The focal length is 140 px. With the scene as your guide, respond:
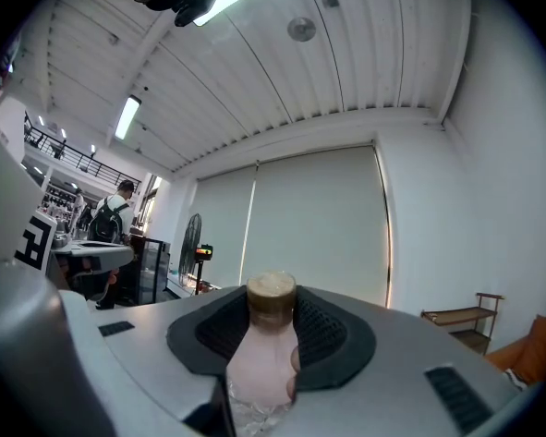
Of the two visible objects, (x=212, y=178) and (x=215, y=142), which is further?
(x=212, y=178)

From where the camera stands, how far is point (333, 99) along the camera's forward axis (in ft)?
4.294

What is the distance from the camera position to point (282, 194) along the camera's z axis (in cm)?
187.7

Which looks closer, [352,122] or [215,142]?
[352,122]

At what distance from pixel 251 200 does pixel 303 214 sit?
33.45 inches

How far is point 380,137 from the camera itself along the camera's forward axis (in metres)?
1.251

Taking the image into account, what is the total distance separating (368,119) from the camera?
4.180 ft

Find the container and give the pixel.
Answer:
(263,362)

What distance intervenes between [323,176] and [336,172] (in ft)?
0.571

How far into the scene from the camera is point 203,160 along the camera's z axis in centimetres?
261.9

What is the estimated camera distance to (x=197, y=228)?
1.245 m

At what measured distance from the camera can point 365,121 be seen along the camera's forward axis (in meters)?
1.287

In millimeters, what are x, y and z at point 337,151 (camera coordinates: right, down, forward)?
(872, -898, 1673)

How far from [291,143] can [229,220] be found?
1.509 m

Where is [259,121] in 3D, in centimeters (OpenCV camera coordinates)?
(-20.5, -142.3, 179.3)

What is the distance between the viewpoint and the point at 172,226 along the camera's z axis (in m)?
2.660

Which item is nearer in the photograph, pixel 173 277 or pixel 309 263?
pixel 309 263

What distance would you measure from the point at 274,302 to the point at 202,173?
10.810 ft
